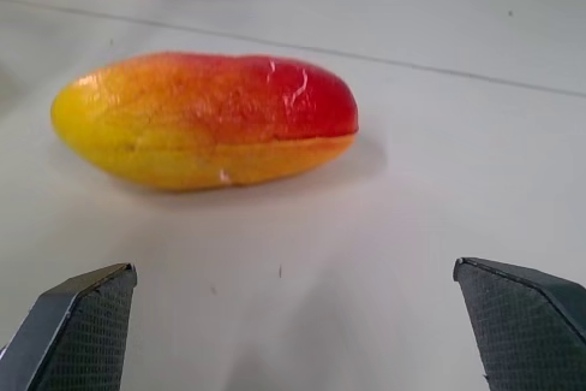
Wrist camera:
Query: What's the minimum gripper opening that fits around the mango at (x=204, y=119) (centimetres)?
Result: I'd estimate 4.9 cm.
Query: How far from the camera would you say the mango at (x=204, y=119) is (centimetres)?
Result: That's 16.7 cm.
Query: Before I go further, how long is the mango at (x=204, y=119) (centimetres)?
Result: My estimate is 11.7 cm.
